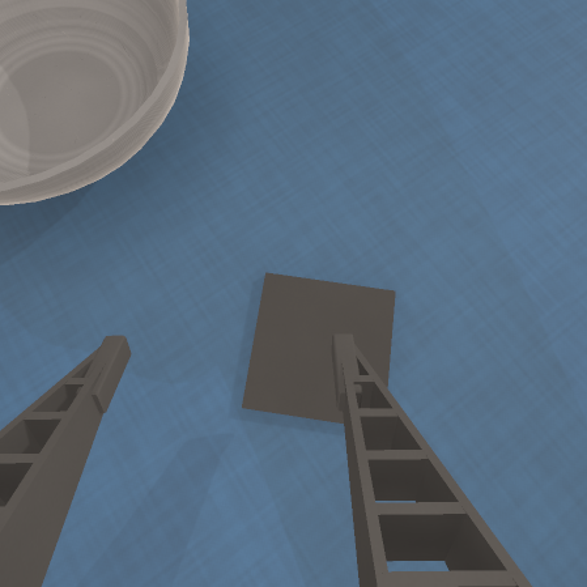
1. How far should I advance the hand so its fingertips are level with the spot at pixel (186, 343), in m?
Around 0.021 m.
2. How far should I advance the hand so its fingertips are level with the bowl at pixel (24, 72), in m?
Around 0.121 m.
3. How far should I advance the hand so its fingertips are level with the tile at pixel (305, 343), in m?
Around 0.018 m.
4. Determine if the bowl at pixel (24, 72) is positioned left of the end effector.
Yes.
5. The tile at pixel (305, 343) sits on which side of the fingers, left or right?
Right.
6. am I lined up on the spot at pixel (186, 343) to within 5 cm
Yes.
